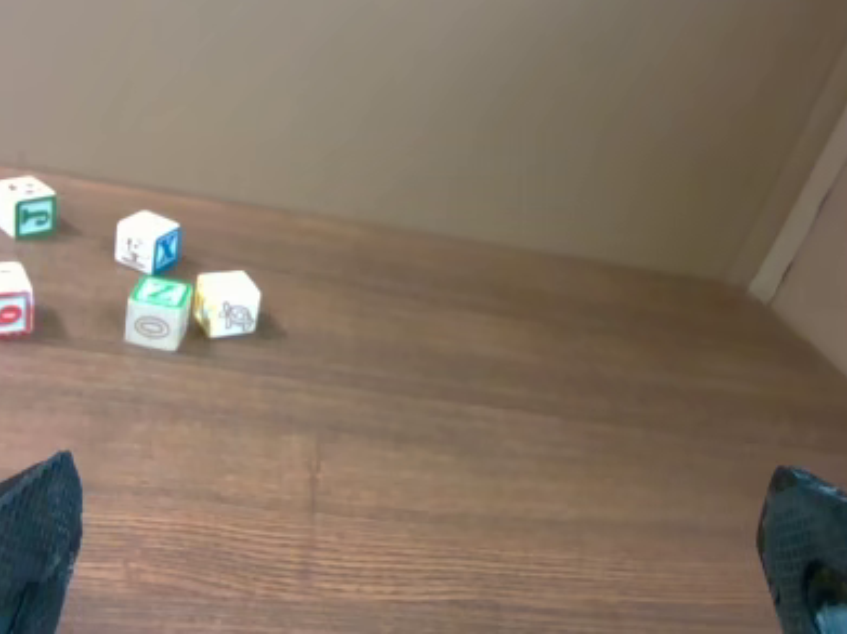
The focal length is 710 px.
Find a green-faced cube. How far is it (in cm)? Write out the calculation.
Location: (22, 197)
Opposite edges: (23, 178), (23, 236)
Apparent size = 236 − 178 = 58 px
Physical size ≈ 4.1 cm
Distance from the camera = focal length × physical size ÷ apparent size = 710 × 4.1 ÷ 58 = 50.2 cm
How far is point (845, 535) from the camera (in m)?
0.08
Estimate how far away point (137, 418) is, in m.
0.35
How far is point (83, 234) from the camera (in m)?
0.50
